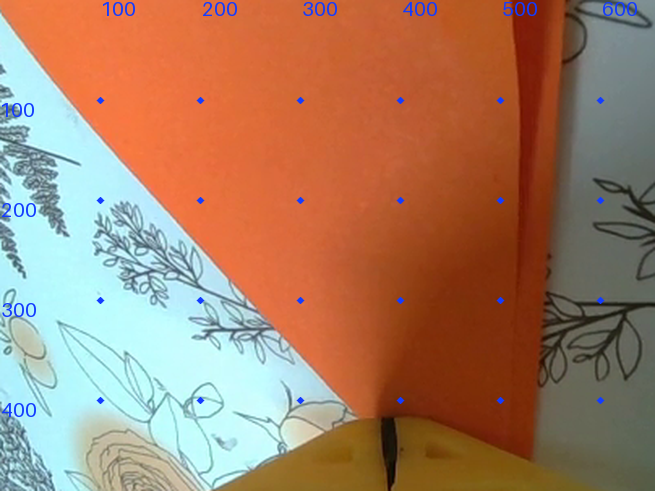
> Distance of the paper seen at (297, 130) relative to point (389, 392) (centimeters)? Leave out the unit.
3.9
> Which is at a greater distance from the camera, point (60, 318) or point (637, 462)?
point (60, 318)
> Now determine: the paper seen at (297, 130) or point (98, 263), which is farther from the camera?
point (98, 263)
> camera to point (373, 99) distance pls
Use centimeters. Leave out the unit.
7.1
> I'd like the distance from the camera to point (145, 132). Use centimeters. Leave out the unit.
9.3
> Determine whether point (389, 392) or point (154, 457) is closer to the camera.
point (389, 392)
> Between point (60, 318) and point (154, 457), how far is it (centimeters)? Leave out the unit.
3.3
